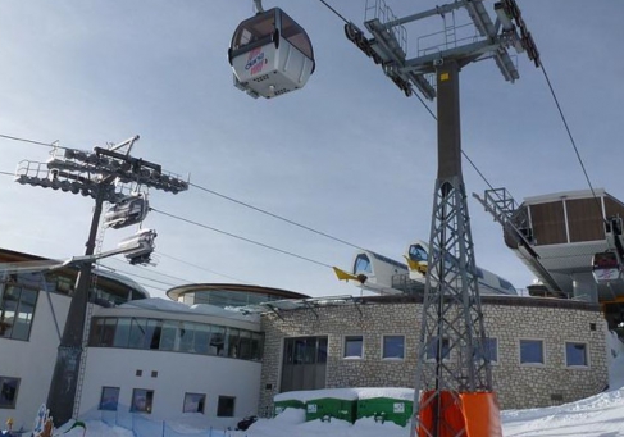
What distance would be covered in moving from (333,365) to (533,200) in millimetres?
15124

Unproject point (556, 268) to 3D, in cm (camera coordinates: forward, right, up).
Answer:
(3816, 1515, -308)

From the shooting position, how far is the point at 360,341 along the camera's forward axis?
3118 cm

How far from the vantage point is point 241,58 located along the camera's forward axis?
39.3 feet

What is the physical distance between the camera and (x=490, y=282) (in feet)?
151

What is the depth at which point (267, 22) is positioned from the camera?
1148cm

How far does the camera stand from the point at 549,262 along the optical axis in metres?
37.2

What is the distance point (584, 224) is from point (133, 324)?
25.1m

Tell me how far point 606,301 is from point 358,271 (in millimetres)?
20248

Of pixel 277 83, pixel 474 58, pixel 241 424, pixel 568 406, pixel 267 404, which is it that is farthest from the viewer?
pixel 267 404

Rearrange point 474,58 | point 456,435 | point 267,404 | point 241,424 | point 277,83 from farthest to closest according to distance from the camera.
1. point 267,404
2. point 241,424
3. point 474,58
4. point 456,435
5. point 277,83

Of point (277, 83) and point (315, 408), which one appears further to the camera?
point (315, 408)

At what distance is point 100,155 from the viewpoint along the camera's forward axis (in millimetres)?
31497

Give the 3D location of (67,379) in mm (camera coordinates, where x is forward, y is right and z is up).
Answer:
(29082, -11244, -7406)

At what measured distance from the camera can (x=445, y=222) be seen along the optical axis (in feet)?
56.2

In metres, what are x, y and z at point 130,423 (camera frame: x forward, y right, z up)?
(25.15, -7.23, -8.14)

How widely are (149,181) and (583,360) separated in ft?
75.8

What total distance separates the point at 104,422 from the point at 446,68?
19571 millimetres

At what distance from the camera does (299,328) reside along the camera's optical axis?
33.6m

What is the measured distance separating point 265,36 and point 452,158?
25.8 feet

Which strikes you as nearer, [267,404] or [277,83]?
[277,83]

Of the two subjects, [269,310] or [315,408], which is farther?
[269,310]

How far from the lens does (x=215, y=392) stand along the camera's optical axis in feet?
108
